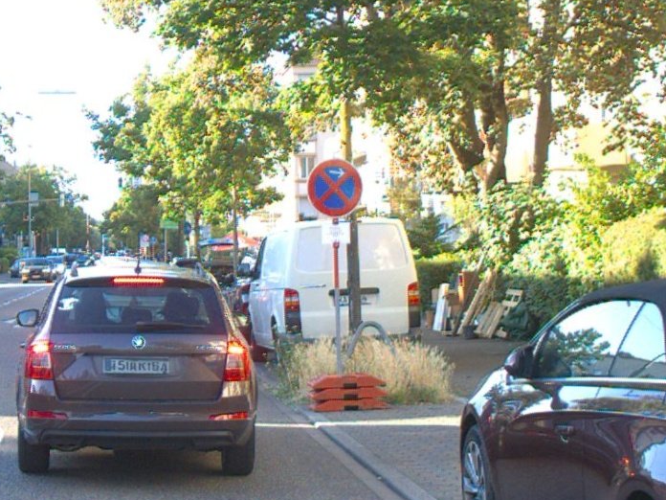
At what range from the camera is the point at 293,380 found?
17930 millimetres

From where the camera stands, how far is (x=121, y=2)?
2375 centimetres

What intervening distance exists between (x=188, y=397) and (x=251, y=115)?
2580cm

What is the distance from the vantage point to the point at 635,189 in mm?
22040

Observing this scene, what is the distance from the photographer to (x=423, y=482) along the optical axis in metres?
10.9

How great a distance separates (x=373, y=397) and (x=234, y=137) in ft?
69.3

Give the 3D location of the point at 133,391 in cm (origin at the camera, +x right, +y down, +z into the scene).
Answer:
(-132, 89, 1014)

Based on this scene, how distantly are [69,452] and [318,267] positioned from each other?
9.84 meters

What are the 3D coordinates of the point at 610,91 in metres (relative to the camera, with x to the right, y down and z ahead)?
(4.64, -2.56, 26.89)

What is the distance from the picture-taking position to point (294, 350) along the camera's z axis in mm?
17965

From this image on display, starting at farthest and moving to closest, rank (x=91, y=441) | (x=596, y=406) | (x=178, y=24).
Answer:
(x=178, y=24) > (x=91, y=441) > (x=596, y=406)

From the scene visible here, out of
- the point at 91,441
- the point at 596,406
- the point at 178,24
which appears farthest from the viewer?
the point at 178,24

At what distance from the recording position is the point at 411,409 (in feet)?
52.2

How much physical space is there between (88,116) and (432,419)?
54543mm

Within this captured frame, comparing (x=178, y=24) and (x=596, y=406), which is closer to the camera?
(x=596, y=406)

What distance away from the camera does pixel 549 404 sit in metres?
7.02

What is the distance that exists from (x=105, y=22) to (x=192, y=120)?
9.61 m

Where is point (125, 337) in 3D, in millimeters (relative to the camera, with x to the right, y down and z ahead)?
(-1366, 553, 10119)

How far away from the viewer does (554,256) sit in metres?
24.7

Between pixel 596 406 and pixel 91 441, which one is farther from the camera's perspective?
pixel 91 441

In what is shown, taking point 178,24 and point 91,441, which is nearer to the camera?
point 91,441

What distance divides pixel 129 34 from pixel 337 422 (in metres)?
10.3

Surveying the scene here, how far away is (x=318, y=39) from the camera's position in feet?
55.7
